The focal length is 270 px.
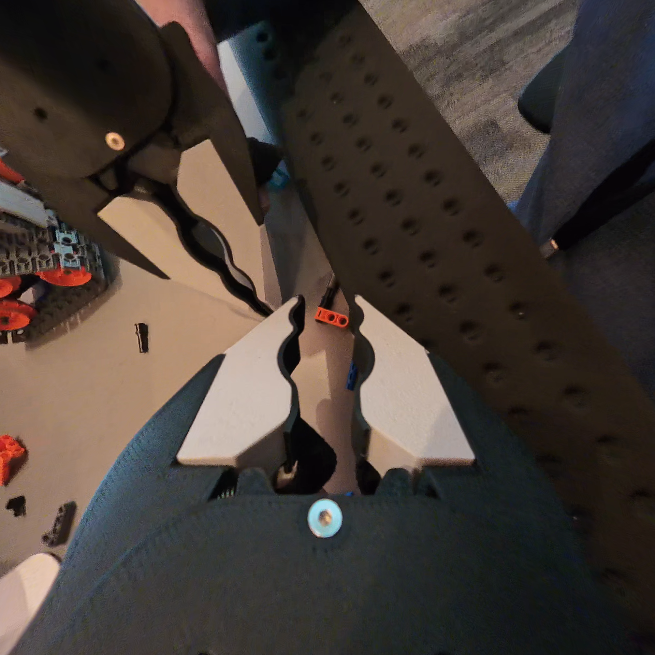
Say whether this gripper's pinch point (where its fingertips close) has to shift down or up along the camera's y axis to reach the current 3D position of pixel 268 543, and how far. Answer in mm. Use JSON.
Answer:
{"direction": "down", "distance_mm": 52}

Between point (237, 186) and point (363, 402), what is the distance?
0.369 feet

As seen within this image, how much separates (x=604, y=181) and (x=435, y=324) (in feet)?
0.348

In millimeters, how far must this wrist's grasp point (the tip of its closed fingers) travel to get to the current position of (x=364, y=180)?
79

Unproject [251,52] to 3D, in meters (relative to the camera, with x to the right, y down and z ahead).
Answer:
(-0.059, -0.213, 0.213)

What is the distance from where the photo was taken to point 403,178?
0.160 metres

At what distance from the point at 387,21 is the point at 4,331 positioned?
164.1cm

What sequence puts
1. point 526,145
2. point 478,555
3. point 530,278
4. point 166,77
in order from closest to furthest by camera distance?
point 478,555 < point 166,77 < point 530,278 < point 526,145

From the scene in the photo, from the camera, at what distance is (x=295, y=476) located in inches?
6.55

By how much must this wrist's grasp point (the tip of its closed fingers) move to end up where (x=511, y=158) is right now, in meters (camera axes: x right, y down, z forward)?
(0.609, -0.543, 0.757)

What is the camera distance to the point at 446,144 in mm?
158

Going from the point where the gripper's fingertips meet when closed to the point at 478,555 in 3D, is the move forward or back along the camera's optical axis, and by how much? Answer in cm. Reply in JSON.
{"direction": "back", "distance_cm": 10.7}

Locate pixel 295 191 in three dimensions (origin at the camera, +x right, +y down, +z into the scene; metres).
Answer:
(-0.024, -0.102, 0.206)

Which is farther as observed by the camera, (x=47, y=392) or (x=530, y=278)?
(x=47, y=392)

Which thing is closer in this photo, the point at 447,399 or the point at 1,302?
the point at 447,399

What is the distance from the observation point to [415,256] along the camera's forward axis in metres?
0.151

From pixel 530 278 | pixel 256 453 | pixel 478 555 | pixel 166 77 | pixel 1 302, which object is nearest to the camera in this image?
pixel 478 555

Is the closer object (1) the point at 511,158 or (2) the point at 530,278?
(2) the point at 530,278

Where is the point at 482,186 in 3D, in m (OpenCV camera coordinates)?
(0.083, -0.076, 0.147)

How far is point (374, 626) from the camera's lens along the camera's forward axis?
38mm

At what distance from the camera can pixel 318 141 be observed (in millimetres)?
181

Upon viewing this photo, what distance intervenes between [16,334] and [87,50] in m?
0.287

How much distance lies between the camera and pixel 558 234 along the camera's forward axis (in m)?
0.156

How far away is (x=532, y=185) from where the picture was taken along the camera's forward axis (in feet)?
0.638

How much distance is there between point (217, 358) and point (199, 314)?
0.137m

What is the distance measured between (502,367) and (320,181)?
0.150 metres

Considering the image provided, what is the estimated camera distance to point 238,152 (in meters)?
0.120
